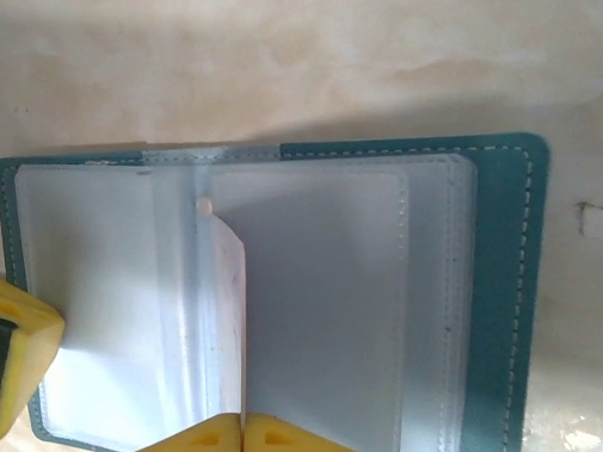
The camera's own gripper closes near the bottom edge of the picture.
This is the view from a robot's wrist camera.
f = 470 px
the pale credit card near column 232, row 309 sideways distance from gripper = left by 3mm
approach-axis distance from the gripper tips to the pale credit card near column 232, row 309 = 47mm
